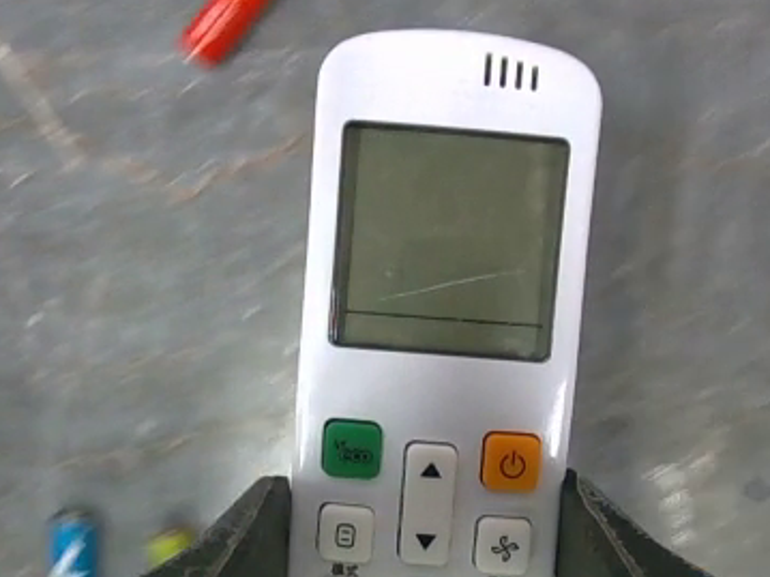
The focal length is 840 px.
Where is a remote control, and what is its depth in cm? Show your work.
Location: (455, 138)
Endpoints: (296, 446), (565, 463)
Apparent size = sqrt((565 - 296)**2 + (463 - 446)**2) = 270 px
Real size ~ 4.4 cm
Depth = focal length * real size / apparent size = 840 * 4.4 / 270 = 13.7 cm
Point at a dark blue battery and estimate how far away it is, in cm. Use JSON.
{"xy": [76, 545], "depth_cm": 21.3}
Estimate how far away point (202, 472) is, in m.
0.215
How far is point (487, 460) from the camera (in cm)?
13.6
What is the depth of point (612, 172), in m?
0.192
